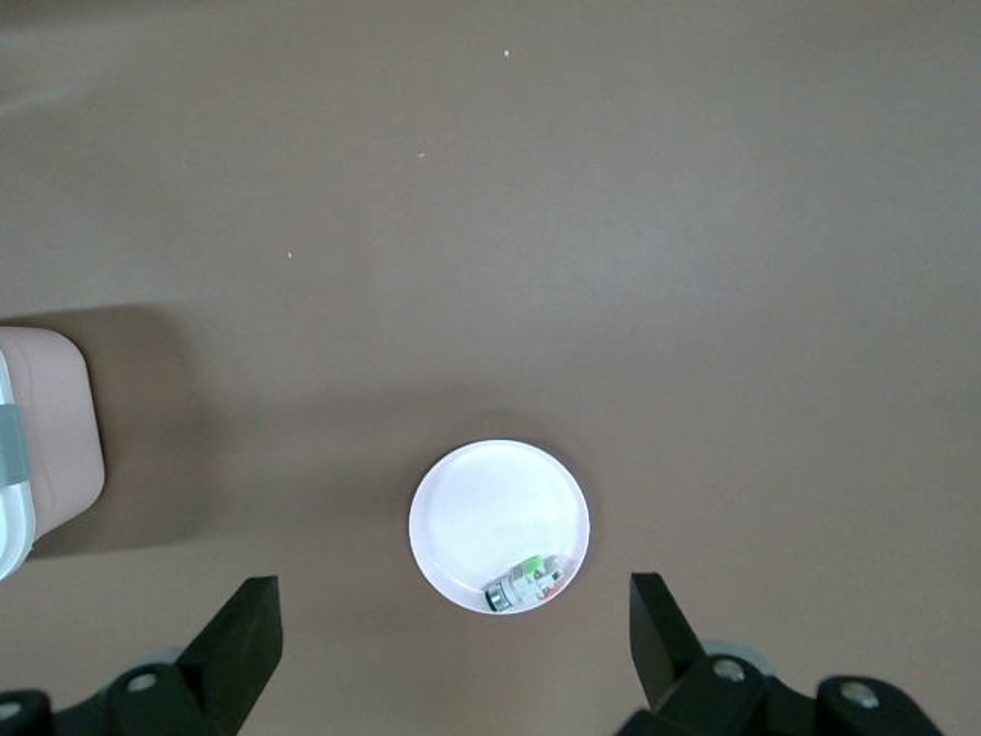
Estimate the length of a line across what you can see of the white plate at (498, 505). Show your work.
Actual size ~ 18.3 cm
Edge pixels: (412, 549), (582, 497)
Size in pixels = sqrt((582 - 412)**2 + (549 - 497)**2) = 178 px
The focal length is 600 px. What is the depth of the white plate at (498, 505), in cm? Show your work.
Depth = focal length * actual size / size in pixels = 600 * 18.3 / 178 = 61.7 cm
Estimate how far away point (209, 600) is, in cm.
63.7
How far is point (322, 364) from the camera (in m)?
0.612
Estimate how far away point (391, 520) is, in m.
0.625
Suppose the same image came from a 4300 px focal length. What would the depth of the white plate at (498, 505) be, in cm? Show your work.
Depth = focal length * actual size / size in pixels = 4300 * 18.3 / 178 = 442.1 cm
